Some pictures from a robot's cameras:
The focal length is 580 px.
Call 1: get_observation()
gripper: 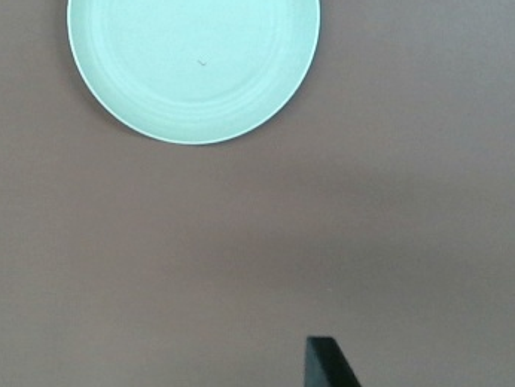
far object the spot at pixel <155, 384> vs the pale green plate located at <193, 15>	The spot at pixel <155, 384>
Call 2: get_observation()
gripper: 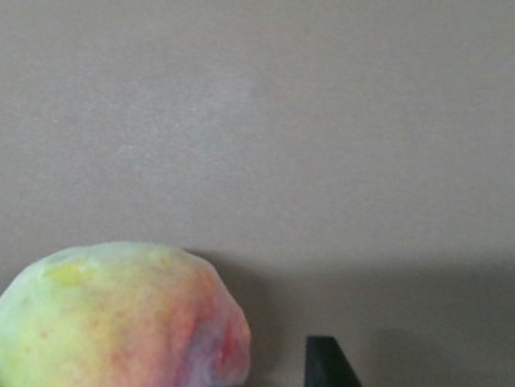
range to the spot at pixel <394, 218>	193 mm
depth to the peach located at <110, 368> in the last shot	132 mm
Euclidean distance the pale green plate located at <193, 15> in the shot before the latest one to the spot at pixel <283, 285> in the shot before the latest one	293 mm
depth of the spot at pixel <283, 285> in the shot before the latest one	625 mm
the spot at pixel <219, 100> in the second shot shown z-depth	199 mm
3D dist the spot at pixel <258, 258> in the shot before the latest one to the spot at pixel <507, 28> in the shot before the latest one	332 mm
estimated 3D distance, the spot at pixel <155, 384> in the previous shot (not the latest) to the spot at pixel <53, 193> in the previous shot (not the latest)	241 mm
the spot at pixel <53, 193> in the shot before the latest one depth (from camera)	553 mm
